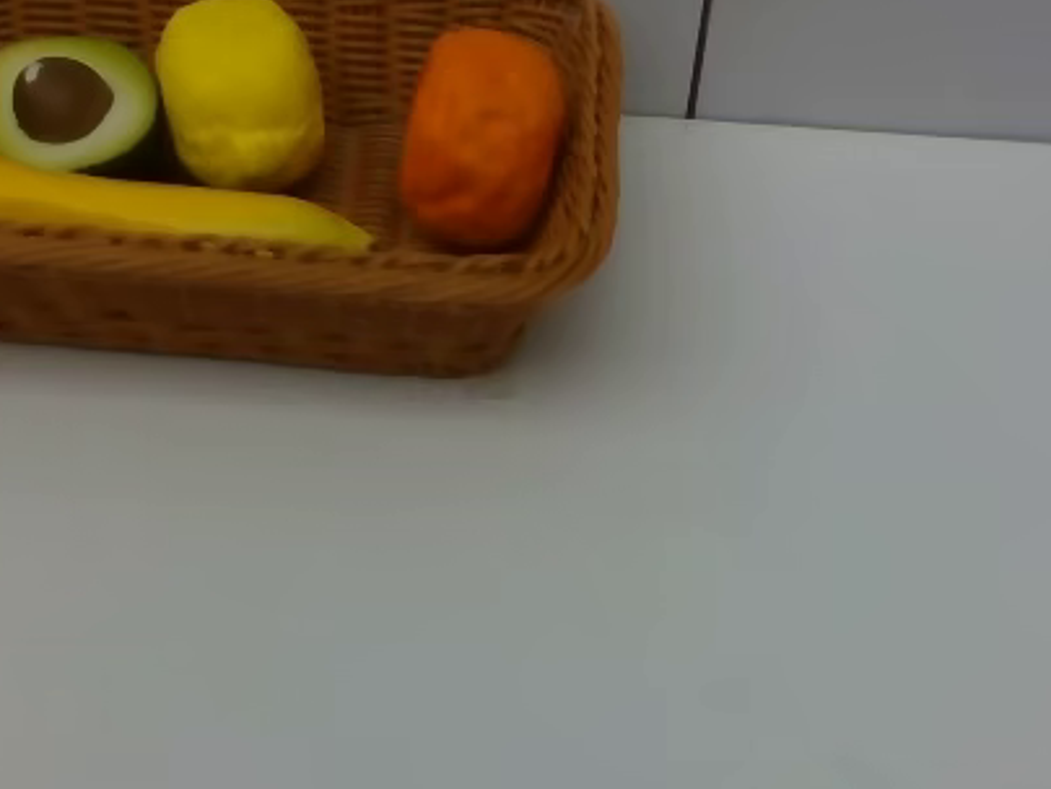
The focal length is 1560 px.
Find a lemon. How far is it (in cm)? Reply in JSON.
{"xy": [232, 60], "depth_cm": 55.1}
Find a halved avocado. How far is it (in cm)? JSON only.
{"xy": [60, 102], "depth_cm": 55.8}
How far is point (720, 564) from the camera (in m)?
0.505
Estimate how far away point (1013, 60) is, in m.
0.652
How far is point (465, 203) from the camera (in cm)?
54.8
